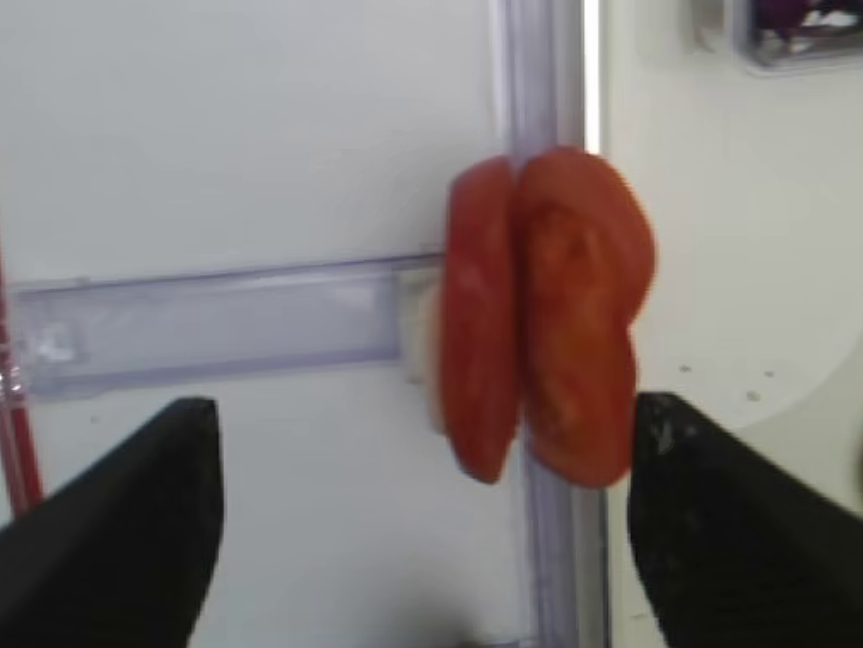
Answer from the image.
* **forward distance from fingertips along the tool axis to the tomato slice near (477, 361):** 7.2cm
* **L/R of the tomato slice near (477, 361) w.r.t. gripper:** right
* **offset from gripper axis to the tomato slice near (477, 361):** right 1.3cm and down 2.4cm
